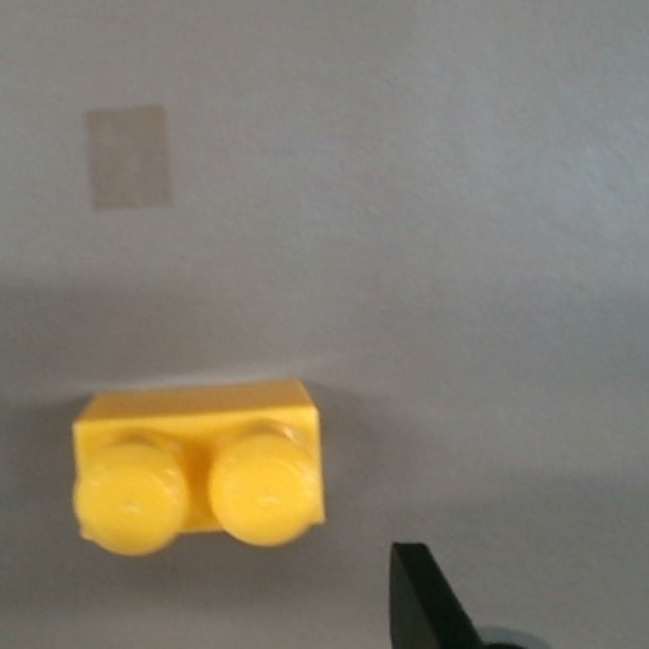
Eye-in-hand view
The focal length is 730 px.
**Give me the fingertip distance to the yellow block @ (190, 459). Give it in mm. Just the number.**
26

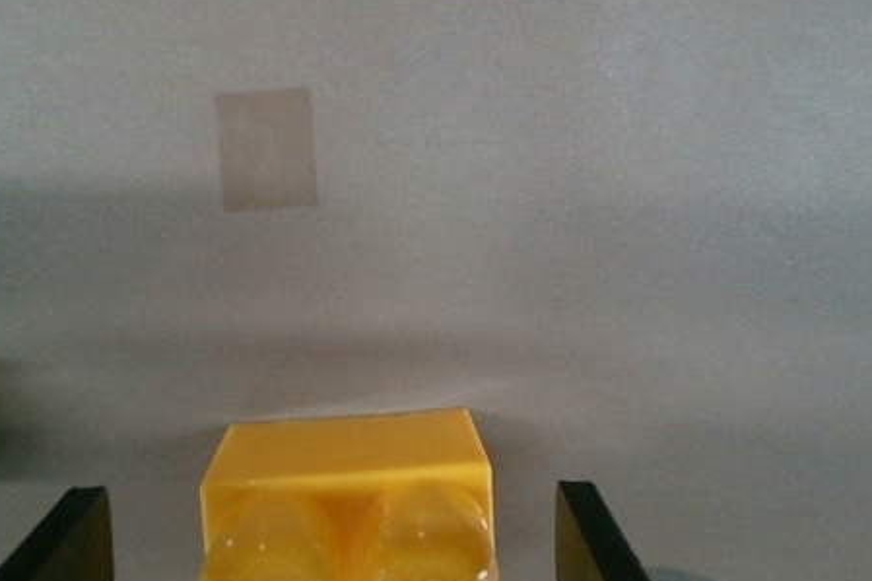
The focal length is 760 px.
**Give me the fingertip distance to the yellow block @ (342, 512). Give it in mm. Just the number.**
6

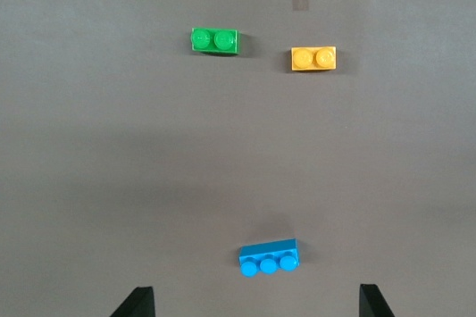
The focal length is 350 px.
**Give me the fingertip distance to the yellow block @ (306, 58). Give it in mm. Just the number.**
375

